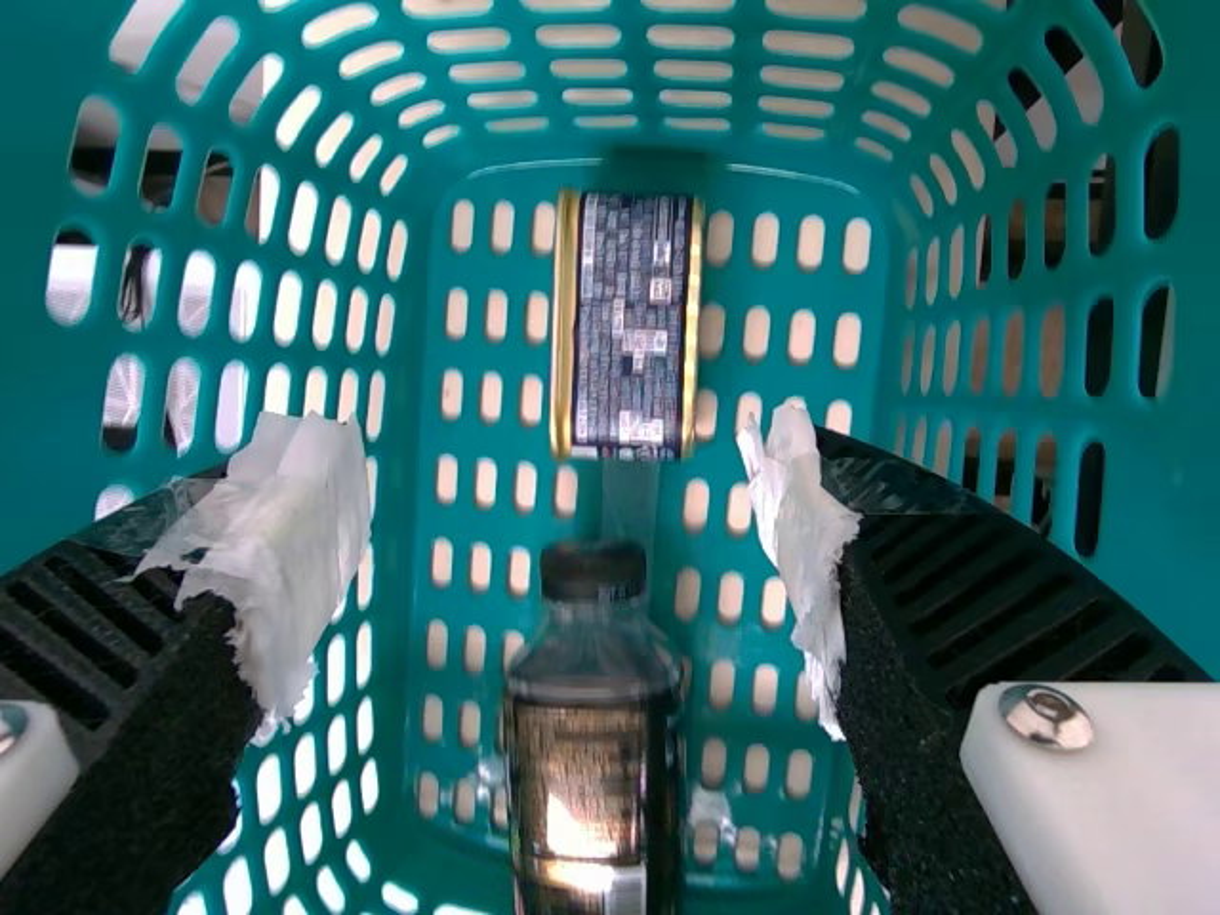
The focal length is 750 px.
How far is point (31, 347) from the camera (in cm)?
17.0
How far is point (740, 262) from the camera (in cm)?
29.8
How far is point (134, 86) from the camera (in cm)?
18.1
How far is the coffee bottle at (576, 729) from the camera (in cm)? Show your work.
Actual size ≈ 6.0 cm
Edges: (502, 729), (673, 729)
Size in the image = 673 - 502 = 171 px
Distance = focal length × actual size / size in the image = 750 × 6.0 / 171 = 26.3 cm
